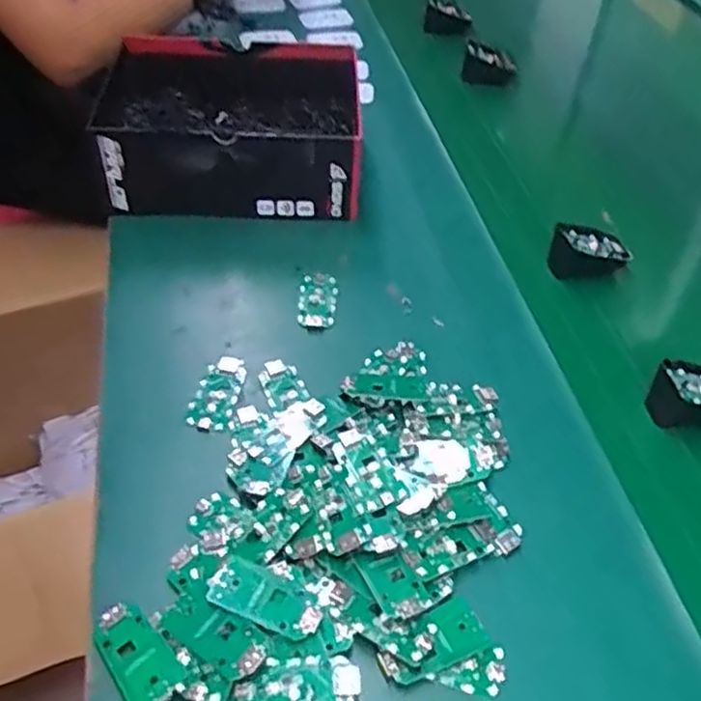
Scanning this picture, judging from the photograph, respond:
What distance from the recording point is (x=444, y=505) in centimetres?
47.4

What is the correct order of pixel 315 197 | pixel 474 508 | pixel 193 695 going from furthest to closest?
pixel 315 197, pixel 474 508, pixel 193 695

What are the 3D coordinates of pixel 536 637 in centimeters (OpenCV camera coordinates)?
(10.8, 16.6, 42.6)

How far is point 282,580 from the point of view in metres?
0.428

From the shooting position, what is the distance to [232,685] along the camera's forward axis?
38.7 cm

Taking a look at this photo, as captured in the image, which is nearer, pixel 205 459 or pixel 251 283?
pixel 205 459

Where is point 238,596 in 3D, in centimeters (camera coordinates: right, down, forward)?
(-6.3, 13.8, 41.4)

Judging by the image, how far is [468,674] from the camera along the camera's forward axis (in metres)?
0.412

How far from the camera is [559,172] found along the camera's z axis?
5.299 ft

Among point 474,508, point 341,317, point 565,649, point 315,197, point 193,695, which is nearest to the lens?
point 193,695

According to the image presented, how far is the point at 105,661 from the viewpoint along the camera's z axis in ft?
1.318

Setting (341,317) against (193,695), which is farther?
(341,317)

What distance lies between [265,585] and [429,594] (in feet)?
0.317

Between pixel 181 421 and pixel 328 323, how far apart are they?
0.149m

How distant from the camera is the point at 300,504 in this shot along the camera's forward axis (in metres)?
0.461

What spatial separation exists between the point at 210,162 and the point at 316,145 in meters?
0.108

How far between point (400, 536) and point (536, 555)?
88 mm

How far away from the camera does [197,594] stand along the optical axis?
42.2cm

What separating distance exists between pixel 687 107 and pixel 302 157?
1.102 m

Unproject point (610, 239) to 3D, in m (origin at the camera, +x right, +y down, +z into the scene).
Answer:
(0.247, -0.105, 0.698)

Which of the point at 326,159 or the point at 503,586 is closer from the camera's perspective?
the point at 503,586

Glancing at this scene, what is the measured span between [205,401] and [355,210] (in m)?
0.275

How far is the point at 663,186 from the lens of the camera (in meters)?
1.514
